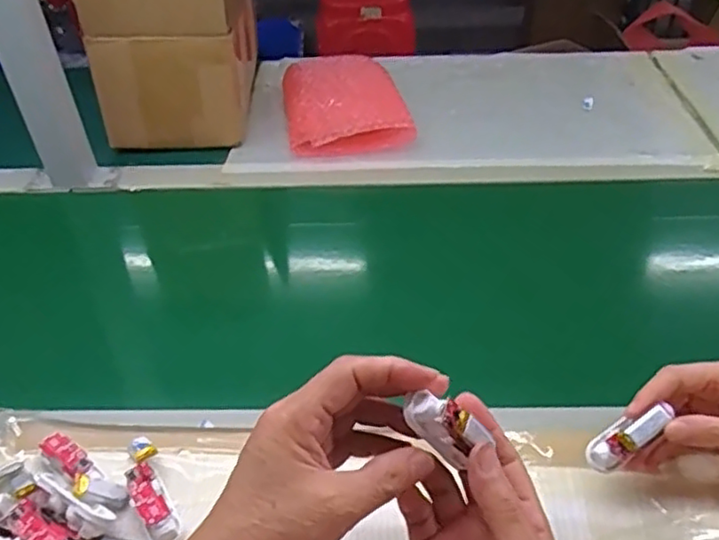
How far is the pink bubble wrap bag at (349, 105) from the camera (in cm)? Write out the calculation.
Opposite edges: (284, 112), (409, 112)
Real size: about 15.7 cm
Size in the image = 409 - 284 = 125 px
Focal length: about 660 px
Depth = focal length * real size / size in the image = 660 * 15.7 / 125 = 82.9 cm
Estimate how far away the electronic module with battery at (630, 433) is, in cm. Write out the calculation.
Opposite edges: (590, 465), (670, 404)
Real size: about 6.1 cm
Size in the image = sqrt((670 - 590)^2 + (465 - 404)^2) = 101 px
Depth = focal length * real size / size in the image = 660 * 6.1 / 101 = 39.9 cm
